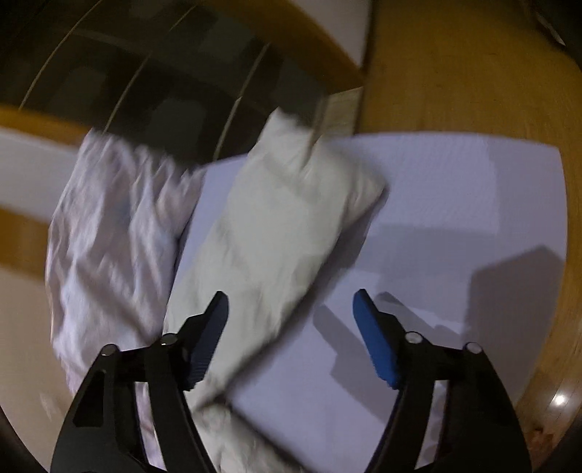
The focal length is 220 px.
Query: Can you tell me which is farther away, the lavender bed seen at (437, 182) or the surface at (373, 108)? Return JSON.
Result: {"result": "surface at (373, 108)"}
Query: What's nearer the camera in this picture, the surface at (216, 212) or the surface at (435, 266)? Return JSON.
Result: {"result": "surface at (435, 266)"}
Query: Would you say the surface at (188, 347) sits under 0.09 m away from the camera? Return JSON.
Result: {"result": true}
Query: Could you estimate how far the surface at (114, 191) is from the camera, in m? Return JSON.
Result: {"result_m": 0.356}
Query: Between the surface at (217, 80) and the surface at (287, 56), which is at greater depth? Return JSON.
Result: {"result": "surface at (287, 56)"}
